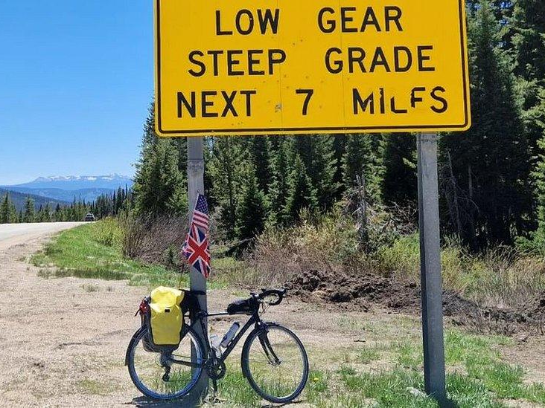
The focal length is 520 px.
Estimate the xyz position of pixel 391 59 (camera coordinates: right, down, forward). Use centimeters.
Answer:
(112, -137, 500)

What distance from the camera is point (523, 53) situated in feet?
145

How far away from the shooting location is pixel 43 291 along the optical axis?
1121 centimetres

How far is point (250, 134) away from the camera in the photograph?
16.1 feet

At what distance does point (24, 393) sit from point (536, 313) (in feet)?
26.7

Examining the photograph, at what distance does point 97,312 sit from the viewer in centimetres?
928

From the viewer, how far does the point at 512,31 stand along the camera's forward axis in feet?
170

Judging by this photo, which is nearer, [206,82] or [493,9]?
[206,82]

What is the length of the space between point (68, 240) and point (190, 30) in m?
23.6

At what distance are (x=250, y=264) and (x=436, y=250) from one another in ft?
37.2

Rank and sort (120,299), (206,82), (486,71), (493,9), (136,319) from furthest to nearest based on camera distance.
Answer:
(493,9), (486,71), (120,299), (136,319), (206,82)

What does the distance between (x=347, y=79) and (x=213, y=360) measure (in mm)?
2911

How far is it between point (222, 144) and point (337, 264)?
3747cm

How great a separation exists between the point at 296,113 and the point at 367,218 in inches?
438

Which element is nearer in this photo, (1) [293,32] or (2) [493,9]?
(1) [293,32]

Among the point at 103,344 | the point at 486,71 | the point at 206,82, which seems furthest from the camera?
the point at 486,71

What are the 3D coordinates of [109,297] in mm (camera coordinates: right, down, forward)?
(-3484, 2010, 10934)

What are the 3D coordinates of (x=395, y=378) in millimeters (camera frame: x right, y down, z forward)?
(1238, 1767, 5352)

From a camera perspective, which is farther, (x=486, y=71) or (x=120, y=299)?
(x=486, y=71)

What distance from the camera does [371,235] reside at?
15313 mm

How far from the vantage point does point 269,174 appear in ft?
190

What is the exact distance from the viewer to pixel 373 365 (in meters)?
6.15

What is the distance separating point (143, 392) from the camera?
4.67 meters
